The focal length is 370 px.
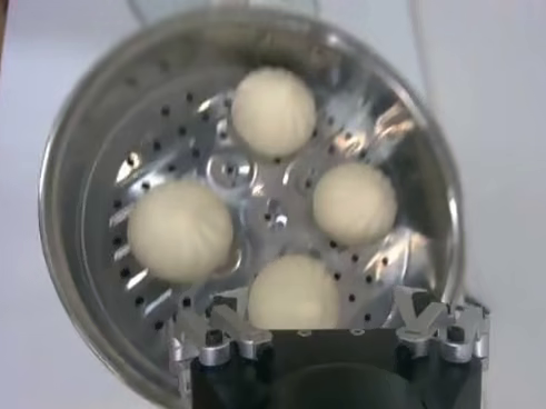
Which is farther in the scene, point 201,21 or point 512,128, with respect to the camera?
point 512,128

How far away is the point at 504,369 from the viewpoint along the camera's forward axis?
0.435 meters

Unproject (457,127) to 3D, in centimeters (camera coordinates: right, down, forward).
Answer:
(29.3, -12.3, 55.8)

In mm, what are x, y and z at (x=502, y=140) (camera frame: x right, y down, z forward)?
(317, -89, 480)

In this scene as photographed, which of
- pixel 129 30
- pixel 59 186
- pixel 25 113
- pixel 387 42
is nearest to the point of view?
pixel 59 186

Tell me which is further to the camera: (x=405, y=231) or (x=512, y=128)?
(x=512, y=128)

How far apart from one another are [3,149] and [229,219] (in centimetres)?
31.4

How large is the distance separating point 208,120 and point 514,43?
1.436 feet

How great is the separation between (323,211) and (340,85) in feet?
0.400

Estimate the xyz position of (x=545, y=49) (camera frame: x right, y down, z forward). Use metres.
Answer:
(0.367, -0.209, 0.462)

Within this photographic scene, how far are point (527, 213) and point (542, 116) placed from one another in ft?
0.434

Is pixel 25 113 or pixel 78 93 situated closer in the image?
pixel 78 93

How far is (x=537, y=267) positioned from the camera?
1.431 feet

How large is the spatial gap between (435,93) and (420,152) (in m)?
0.354

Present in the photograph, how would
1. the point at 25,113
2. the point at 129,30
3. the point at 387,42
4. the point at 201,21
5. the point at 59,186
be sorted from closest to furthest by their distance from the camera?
the point at 59,186 → the point at 201,21 → the point at 25,113 → the point at 129,30 → the point at 387,42

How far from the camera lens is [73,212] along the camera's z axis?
25.8 cm

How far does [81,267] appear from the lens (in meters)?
0.257

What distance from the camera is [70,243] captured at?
240 mm

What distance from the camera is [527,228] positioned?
44.9 centimetres

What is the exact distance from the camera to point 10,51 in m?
0.465

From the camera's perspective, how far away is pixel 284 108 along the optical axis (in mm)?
297

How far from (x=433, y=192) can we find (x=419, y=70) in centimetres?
40.0

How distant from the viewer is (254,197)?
31.9 centimetres
